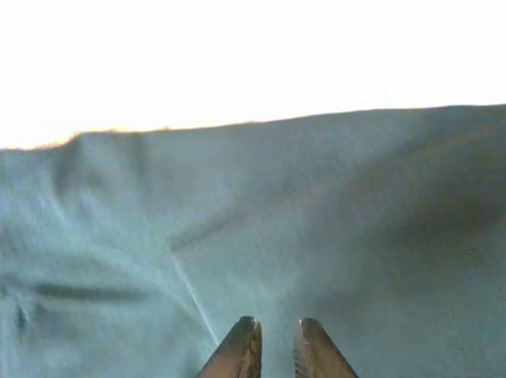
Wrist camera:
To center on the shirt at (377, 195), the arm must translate right.
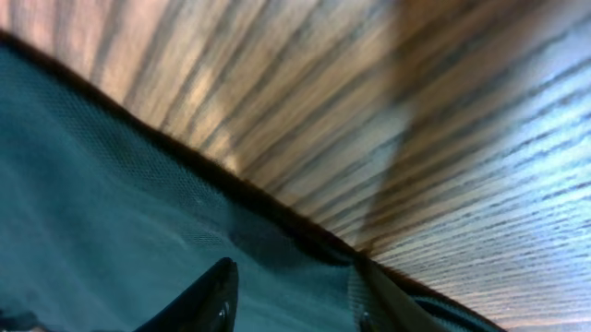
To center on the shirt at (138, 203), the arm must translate left.
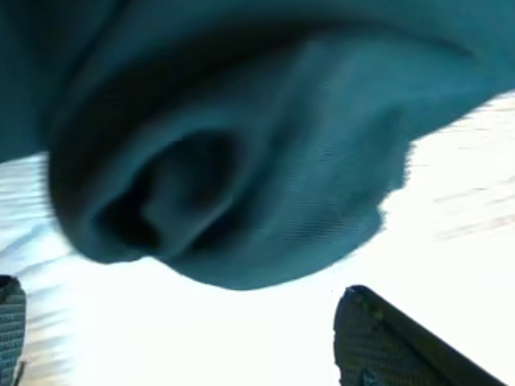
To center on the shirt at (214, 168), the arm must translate right.
